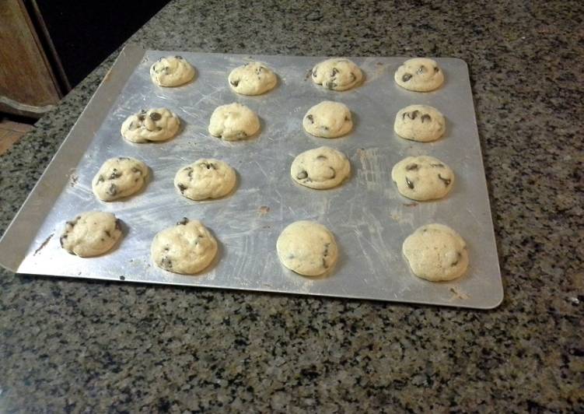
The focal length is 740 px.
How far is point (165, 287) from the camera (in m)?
0.63
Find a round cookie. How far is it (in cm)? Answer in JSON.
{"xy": [183, 247], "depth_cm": 64.0}
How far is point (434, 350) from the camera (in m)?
0.58
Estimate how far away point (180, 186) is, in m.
0.70
